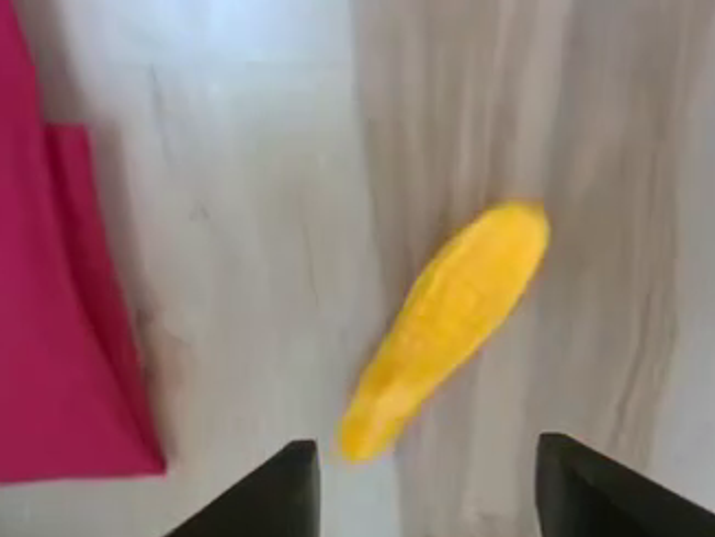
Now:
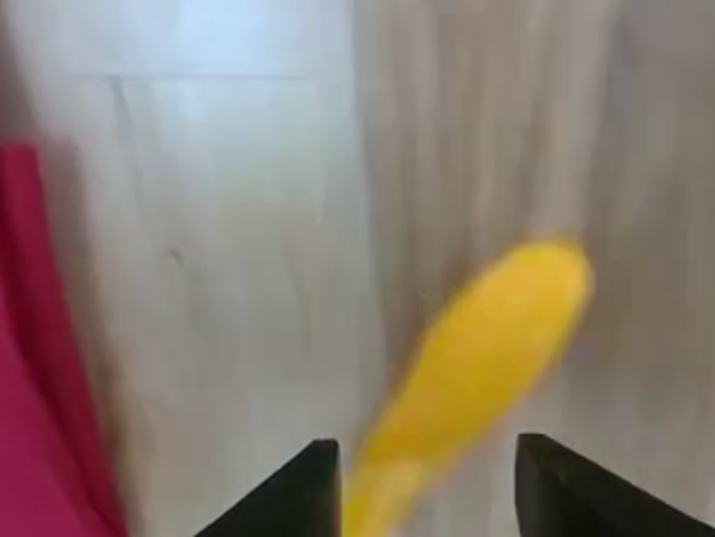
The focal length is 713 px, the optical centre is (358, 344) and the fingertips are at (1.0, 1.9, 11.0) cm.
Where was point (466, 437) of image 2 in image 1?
[449, 367]
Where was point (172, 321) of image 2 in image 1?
[200, 271]
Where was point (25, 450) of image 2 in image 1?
[79, 383]
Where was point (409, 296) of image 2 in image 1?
[400, 249]
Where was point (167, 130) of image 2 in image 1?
[195, 109]
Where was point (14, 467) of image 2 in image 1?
[69, 398]
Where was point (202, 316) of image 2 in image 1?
[226, 266]
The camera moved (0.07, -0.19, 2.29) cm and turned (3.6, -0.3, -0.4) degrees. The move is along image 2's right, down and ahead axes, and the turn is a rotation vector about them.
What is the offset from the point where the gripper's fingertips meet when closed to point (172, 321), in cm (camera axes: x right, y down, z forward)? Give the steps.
Same point in image 1: (200, 271)
Lens distortion: small
Corrected for the turn = (200, 271) rotated by (-3.6, 0.3, 0.4) degrees = (205, 315)
Disparity in x = 205 − 172 = 33 px
Pixels from centre = 205 − 358 = -153 px
Depth = (focal length × move right − pixels from centre × move ahead) ÷ disparity = (713 × 0.07 − (-153) × 2.29) ÷ 33 = (49.91 − (-350.37)) ÷ 33 = 400.28 ÷ 33 = 12.1 cm
Right of the camera = (x − centre x) × depth ÷ focal length = (172 − 358) × 12.1 ÷ 713 = -3.2 cm
Down from the camera = (y − centre y) × depth ÷ focal length = (321 − 344) × 12.1 ÷ 713 = -0.4 cm
Offset = (right, down, depth) − fingertips = (-3.2, -0.4, 12.1) − (1.0, 1.9, 11.0) = (-4.2, -2.3, 1.1) cm
Between the fingers? no
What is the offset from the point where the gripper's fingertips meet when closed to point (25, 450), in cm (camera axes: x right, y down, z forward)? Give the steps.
Same point in image 1: (79, 383)
Lens distortion: small
Corrected for the turn = (79, 383) rotated by (-3.6, 0.3, 0.4) degrees = (81, 426)
Disparity in x = 81 − 25 = 56 px
Pixels from centre = 81 − 358 = -277 px
Depth = (focal length × move right − pixels from centre × move ahead) ÷ disparity = (713 × 0.07 − (-277) × 2.29) ÷ 56 = (49.91 − (-634.33)) ÷ 56 = 684.24 ÷ 56 = 12.2 cm
Right of the camera = (x − centre x) × depth ÷ focal length = (25 − 358) × 12.2 ÷ 713 = -5.7 cm
Down from the camera = (y − centre y) × depth ÷ focal length = (450 − 344) × 12.2 ÷ 713 = 1.8 cm
Offset = (right, down, depth) − fingertips = (-5.7, 1.8, 12.2) − (1.0, 1.9, 11.0) = (-6.7, -0.1, 1.2) cm
Between the fingers? no
